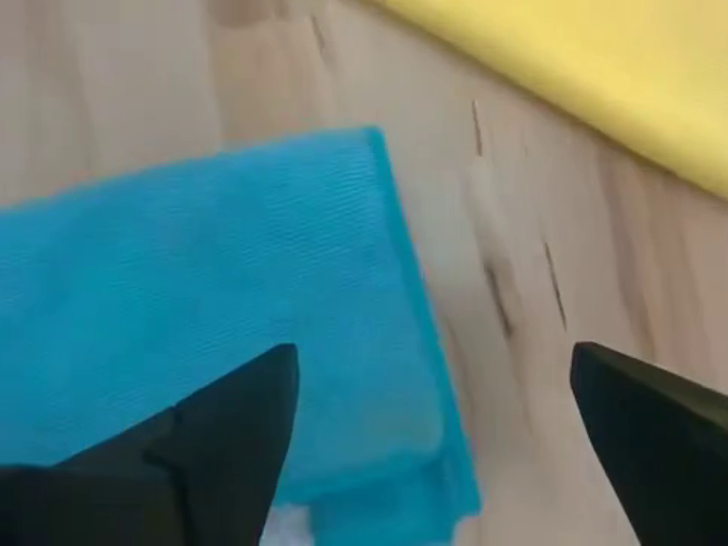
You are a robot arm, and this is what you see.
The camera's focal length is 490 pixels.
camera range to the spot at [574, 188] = 6.6 inches.
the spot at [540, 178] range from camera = 6.6 inches.
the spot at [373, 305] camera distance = 5.4 inches.
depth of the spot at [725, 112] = 6.2 inches.
